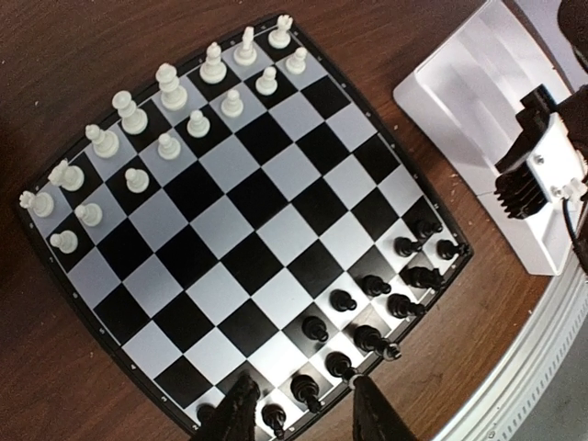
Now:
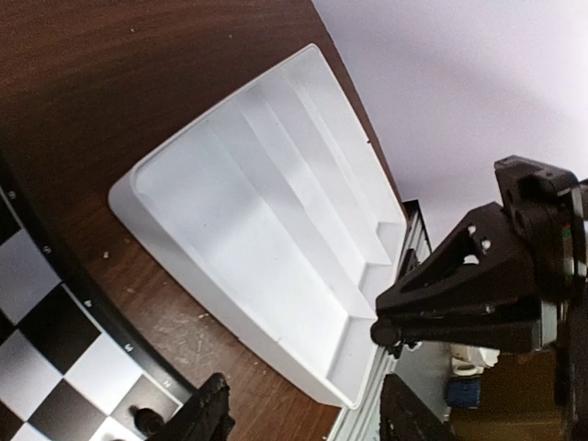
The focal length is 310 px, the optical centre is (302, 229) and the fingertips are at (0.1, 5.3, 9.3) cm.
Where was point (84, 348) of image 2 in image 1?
[389, 172]
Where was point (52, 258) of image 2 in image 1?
[371, 119]
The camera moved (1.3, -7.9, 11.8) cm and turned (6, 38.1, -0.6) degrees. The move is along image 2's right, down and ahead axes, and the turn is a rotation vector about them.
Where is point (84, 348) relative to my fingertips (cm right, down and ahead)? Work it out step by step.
Match in image 1: (389, 172)
Lens distortion: too large to triangulate
Depth ≈ 11.8 cm
Right of the camera ≈ -10.6 cm
Down from the camera ≈ 5.8 cm
Offset = (right, down, depth) − fingertips = (-10.6, 5.8, 11.8) − (0.1, 5.3, 9.3) = (-10.7, 0.5, 2.5) cm
Between the fingers? no
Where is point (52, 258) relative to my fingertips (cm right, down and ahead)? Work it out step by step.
Match in image 1: (371, 119)
Lens distortion: too large to triangulate
Depth ≈ 11.4 cm
Right of the camera ≈ -11.8 cm
Down from the camera ≈ 1.4 cm
Offset = (right, down, depth) − fingertips = (-11.8, 1.4, 11.4) − (0.1, 5.3, 9.3) = (-11.9, -3.9, 2.1) cm
Between the fingers? no
